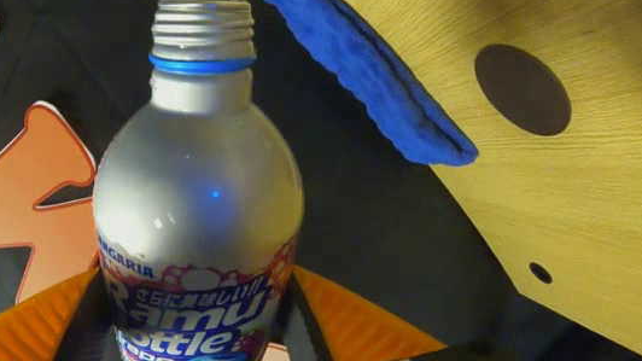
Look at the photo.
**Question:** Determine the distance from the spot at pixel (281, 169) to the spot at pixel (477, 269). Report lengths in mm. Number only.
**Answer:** 680

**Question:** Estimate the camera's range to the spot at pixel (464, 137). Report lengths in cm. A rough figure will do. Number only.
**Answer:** 46

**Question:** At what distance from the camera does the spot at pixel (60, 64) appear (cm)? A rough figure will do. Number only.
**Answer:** 45

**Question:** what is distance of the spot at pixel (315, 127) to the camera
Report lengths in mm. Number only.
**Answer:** 566

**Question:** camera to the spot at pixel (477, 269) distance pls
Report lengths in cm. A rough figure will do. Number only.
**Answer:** 67

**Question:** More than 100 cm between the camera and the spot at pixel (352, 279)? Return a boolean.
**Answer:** false

